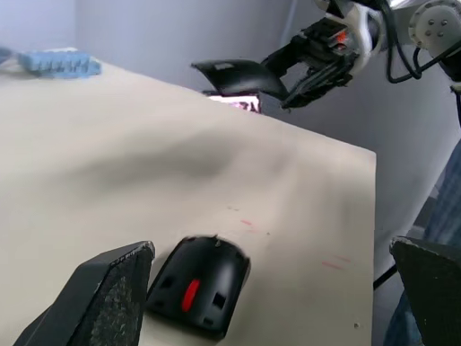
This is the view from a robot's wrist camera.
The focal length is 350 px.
Operator: Teleop here, how wide is the mouse so I can set the jaws, in cm? Digits only.
Robot: 5.9
Operator: Checking: how far is the mouse from my camera right now, in cm? Digits only.
Robot: 23.1
